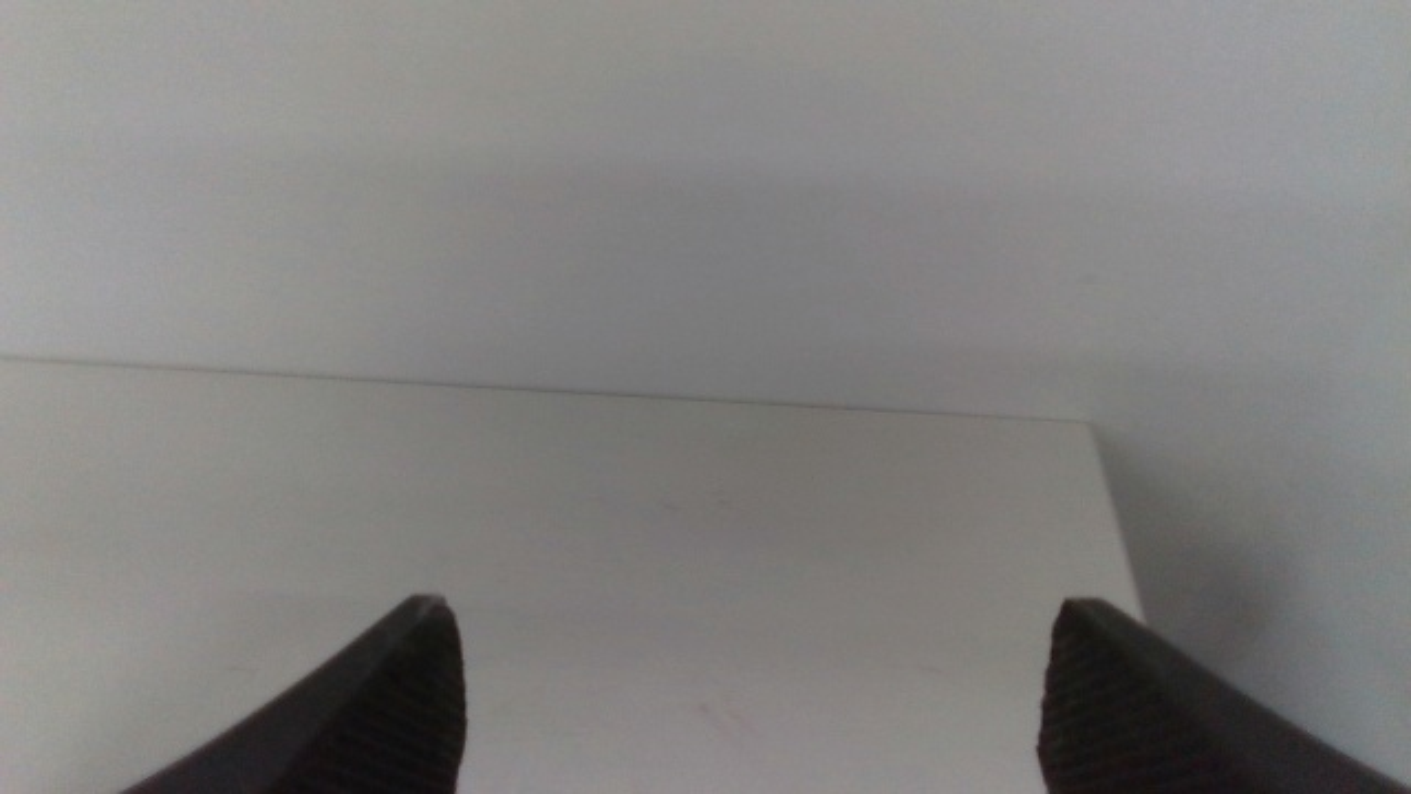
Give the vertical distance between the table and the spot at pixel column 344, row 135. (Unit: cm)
Its height is 17.8 cm.
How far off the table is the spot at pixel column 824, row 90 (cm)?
Its height is 21.6 cm.
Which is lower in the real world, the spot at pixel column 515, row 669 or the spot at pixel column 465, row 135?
It's the spot at pixel column 515, row 669.
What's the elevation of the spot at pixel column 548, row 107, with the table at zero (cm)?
It's 20.0 cm up.
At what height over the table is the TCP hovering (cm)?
I'd estimate 34.4 cm.
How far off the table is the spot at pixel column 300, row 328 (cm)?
Its height is 4.0 cm.
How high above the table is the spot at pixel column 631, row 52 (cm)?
Its height is 23.1 cm.
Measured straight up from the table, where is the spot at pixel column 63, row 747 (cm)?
It's 0.0 cm up.
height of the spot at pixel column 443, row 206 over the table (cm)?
Its height is 13.7 cm.
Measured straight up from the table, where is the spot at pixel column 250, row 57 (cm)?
Its height is 21.9 cm.
